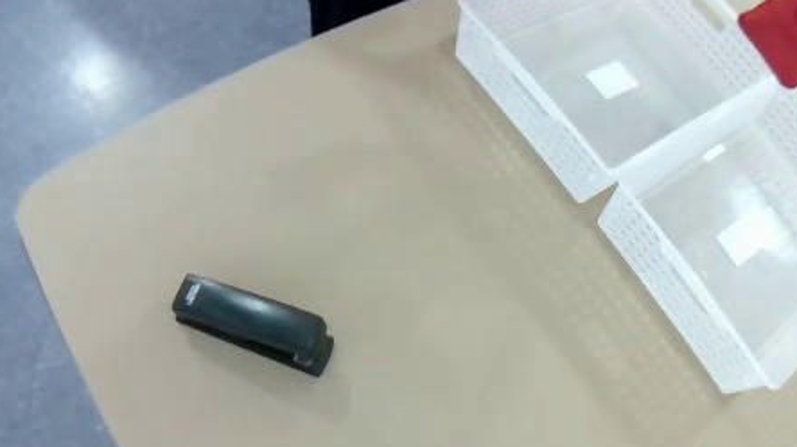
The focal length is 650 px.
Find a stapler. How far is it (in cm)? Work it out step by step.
Location: (253, 324)
Edges: (177, 290), (331, 351)
Size in pixels = sqrt((331 - 177)^2 + (351 - 290)^2) = 166 px
True size ≈ 12.1 cm
Distance = focal length * true size / size in pixels = 650 * 12.1 / 166 = 47.4 cm
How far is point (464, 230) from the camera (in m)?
0.540
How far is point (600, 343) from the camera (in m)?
0.529
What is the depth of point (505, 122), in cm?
58.4
